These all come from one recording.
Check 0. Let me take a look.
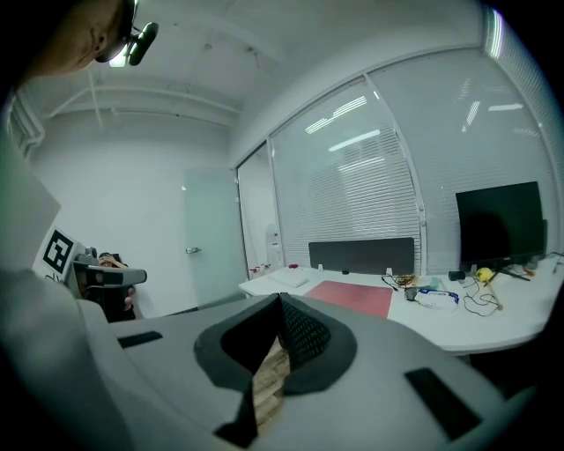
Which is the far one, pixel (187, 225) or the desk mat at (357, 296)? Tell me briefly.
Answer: Pixel (187, 225).
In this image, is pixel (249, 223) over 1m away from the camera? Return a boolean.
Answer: True
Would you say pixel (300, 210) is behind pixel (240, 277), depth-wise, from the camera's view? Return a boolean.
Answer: False
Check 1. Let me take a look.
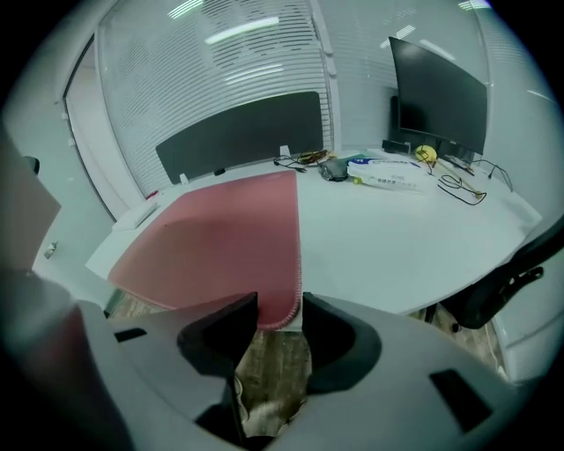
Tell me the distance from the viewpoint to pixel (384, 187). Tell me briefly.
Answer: Close to 0.21m.
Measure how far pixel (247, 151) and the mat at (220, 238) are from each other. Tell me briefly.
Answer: Around 0.47m.
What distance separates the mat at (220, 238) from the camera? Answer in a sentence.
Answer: The camera is 0.17m from the mat at (220, 238).
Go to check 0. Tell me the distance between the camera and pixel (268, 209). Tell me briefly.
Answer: Approximately 2.37m.
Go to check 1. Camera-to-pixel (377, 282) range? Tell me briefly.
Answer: Close to 0.11m.
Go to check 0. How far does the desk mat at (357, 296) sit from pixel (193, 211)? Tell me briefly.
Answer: 2.07m
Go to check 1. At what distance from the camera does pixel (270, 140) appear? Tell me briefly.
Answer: Depth: 0.47m.
